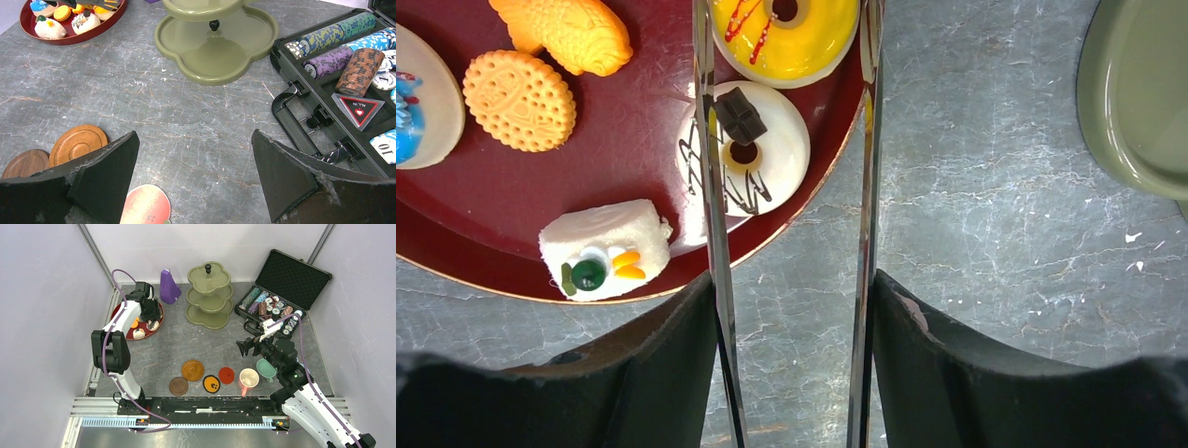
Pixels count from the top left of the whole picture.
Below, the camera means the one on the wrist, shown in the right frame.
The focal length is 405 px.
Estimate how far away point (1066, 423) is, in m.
0.044
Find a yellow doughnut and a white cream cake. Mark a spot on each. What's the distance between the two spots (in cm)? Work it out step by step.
Yellow doughnut: pixel (788, 42), depth ≈ 17.3 cm
White cream cake: pixel (603, 250), depth ≈ 18.7 cm
Gap in the image plane ≈ 12.5 cm
Depth gap = 18.7 − 17.3 = 1.4 cm
Distance = √(gap in the image plane² + depth gap²) = √(12.5² + 1.4²) = 12.6 cm
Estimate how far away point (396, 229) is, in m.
0.210
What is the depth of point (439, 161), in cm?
19.9
